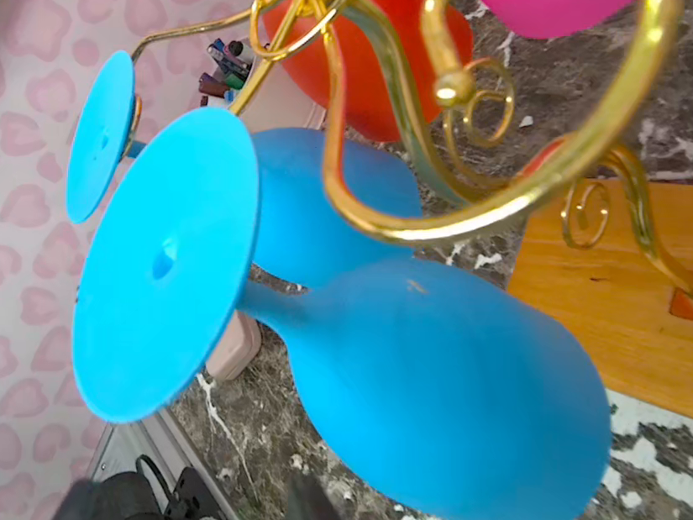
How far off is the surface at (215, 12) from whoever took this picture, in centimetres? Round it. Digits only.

75

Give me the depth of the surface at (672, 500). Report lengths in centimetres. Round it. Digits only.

38

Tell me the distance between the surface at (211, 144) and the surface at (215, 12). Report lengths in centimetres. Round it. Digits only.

70

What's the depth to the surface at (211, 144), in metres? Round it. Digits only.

0.13

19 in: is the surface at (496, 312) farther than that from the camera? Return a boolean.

False

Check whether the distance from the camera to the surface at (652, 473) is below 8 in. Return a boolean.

False

